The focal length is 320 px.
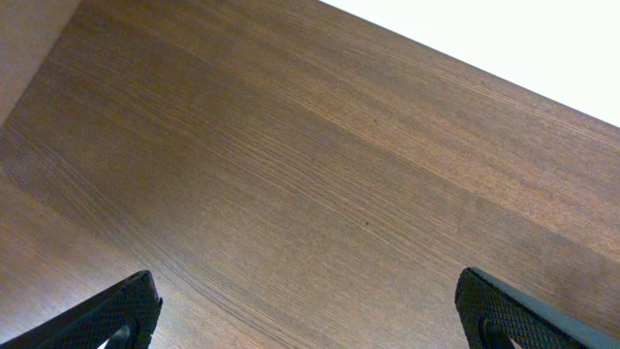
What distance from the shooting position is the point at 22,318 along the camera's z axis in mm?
403

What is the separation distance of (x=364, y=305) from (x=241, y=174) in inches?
8.65

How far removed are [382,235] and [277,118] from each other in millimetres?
199

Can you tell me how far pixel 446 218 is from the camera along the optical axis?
1.230ft

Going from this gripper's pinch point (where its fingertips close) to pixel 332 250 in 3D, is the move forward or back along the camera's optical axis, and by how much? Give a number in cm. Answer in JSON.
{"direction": "forward", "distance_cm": 28.6}

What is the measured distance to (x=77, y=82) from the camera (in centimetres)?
45.3

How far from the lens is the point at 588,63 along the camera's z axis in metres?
0.386

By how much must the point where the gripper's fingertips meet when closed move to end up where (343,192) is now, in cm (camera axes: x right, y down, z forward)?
(4.1, -1.2, 29.6)

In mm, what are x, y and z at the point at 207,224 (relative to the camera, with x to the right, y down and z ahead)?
(-131, 63, 400)

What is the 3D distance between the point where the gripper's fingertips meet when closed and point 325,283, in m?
0.297

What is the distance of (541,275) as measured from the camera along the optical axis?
0.355m

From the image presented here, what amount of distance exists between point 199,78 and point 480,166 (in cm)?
38.7

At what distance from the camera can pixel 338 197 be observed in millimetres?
391

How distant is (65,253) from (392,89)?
482 millimetres

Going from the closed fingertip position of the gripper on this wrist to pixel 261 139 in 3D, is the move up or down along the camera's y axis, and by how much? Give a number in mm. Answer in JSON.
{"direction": "up", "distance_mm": 80}

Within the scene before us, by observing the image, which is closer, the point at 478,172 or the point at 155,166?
the point at 478,172

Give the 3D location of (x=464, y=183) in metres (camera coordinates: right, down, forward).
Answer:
(0.186, 0.011, 0.380)

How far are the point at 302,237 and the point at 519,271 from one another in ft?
0.833

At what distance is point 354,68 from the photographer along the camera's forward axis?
41.7 centimetres

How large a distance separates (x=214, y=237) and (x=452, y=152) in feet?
1.036

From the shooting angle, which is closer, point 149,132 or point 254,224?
point 254,224

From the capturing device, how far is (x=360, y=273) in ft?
1.225

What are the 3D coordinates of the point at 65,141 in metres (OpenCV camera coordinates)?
(-0.347, -0.048, 0.440)

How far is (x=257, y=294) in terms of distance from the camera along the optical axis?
1.248ft

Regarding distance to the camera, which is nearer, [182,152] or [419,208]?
[419,208]
